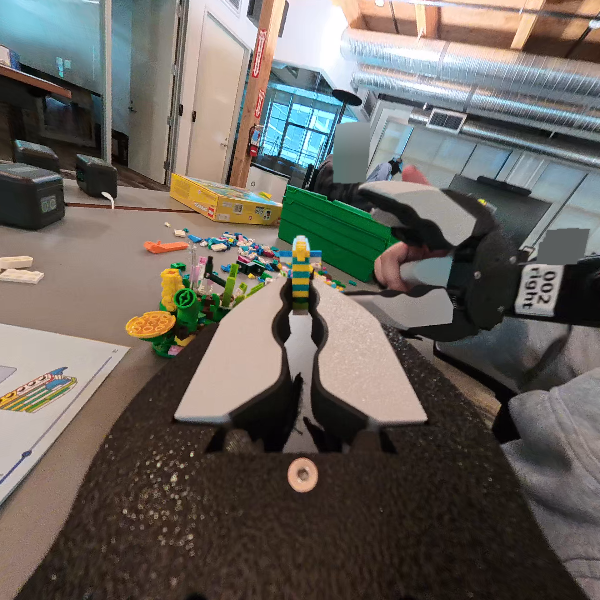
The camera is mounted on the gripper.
What's the depth to the white instruction sheet at pixel (48, 389)?
Answer:
about 15.2 cm
What's the as-the-crow-flies distance from the grey worktop at pixel (81, 292) to the green plastic bin at pixel (327, 233)?
Answer:
about 46.3 cm
From point (575, 92), how far is point (33, 45)?
Answer:
about 612.0 cm
I need to know if point (387, 44) is closer than 900 cm to the camera. (yes/no)
Answer:
yes
The grey worktop at pixel (81, 292) vs point (387, 541): how much deeper into the scene is the first?
Answer:
about 19.5 cm
